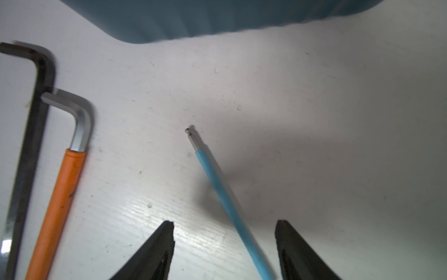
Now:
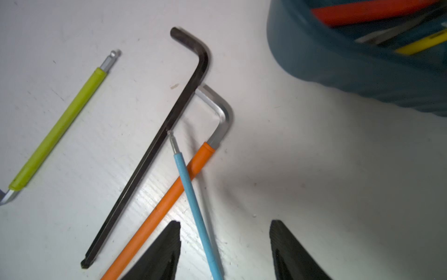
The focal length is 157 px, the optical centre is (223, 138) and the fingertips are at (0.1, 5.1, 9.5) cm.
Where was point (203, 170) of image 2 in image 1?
[83, 178]
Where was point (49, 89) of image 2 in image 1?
out of view
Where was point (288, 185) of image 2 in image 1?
[174, 160]
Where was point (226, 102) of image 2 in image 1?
[83, 98]
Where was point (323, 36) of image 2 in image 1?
out of view
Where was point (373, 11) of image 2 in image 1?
out of view
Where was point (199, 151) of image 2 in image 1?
[64, 161]
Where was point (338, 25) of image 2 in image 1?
out of view
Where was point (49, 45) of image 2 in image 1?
out of view
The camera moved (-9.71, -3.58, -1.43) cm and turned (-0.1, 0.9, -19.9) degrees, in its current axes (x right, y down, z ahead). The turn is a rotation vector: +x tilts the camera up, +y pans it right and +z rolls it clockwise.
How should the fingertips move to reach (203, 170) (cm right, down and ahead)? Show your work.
In image 1: (83, 178)
Lens distortion: small
Corrected for the turn = (83, 178) rotated by (0.1, -0.9, 19.9) degrees = (73, 127)
Disparity in x = 73 - 203 = -130 px
Pixels from centre = 73 - 223 = -150 px
Depth = (focal length × move right - pixels from centre × move ahead) / disparity = (157 × (-9.71) - (-150) × (-1.43)) / (-130) = (-1524.47 - 214.5) / (-130) = -1738.97 / (-130) = 13.4 cm
Right of the camera ≈ -1.7 cm
Down from the camera ≈ 2.5 cm
From the fingertips = (right, down, depth) - fingertips = (-1.7, 2.5, 13.4) - (0.1, 5.1, 9.5) = (-1.8, -2.6, 3.9) cm
Would closing now pinch that exact spot? no
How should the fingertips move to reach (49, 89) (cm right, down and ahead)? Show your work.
In image 1: out of view, so can't triangulate
Estimated depth ≈ 13.8 cm
Right of the camera ≈ -15.4 cm
Down from the camera ≈ -4.0 cm
From the fingertips = (right, down, depth) - fingertips = (-15.4, -4.0, 13.8) - (0.1, 5.1, 9.5) = (-15.5, -9.1, 4.3) cm
Would closing now pinch that exact spot? no
